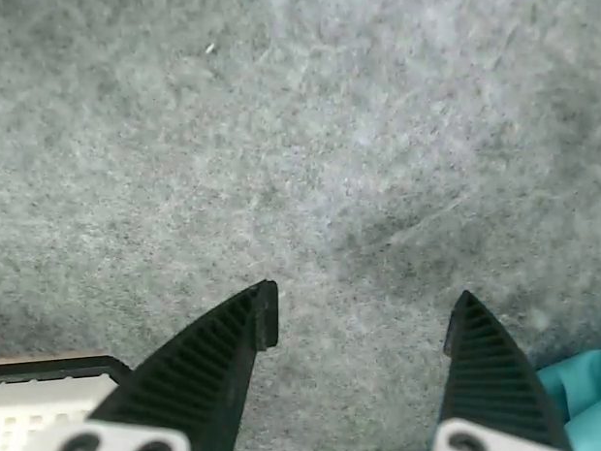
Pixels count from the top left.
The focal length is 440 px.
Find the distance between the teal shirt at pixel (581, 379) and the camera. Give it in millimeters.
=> ~166 millimeters
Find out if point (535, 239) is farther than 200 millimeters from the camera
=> No
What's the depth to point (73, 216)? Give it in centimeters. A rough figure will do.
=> ~16 centimeters
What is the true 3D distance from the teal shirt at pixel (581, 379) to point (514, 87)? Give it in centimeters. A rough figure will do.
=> ~11 centimeters
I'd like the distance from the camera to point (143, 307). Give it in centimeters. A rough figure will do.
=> ~18 centimeters
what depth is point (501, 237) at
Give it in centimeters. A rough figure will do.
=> ~16 centimeters
